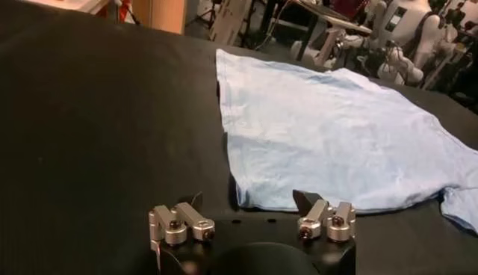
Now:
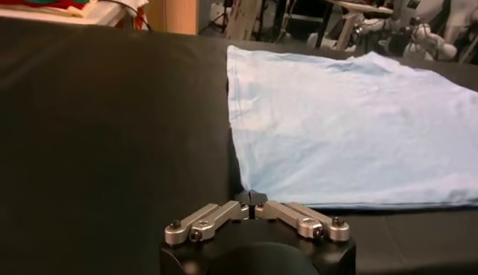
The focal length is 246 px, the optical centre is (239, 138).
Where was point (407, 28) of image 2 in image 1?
[383, 49]
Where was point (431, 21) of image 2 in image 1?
[404, 45]
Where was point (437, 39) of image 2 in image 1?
[407, 63]
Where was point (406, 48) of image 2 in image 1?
[381, 67]
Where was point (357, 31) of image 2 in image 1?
[338, 45]
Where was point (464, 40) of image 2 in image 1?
[431, 66]
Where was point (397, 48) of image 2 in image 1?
[373, 66]
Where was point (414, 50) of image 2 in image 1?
[387, 70]
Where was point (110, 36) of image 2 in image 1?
[93, 26]
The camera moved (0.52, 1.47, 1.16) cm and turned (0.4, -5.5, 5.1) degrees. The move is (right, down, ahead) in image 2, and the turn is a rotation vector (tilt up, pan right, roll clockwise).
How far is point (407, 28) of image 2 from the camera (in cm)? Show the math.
Match in image 1: (383, 49)
Lens distortion: small
Corrected for the turn = (383, 49) rotated by (-0.4, 5.5, -5.1) degrees = (407, 31)
Disparity in y = 31 − 28 = 3 px, too small to triangulate
Estimated depth ≈ 145.2 cm
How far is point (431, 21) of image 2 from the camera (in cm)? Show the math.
Match in image 1: (404, 45)
Lens distortion: small
Corrected for the turn = (404, 45) rotated by (-0.4, 5.5, -5.1) degrees = (430, 24)
Disparity in y = 24 − 21 = 3 px, too small to triangulate
Estimated depth ≈ 166.9 cm
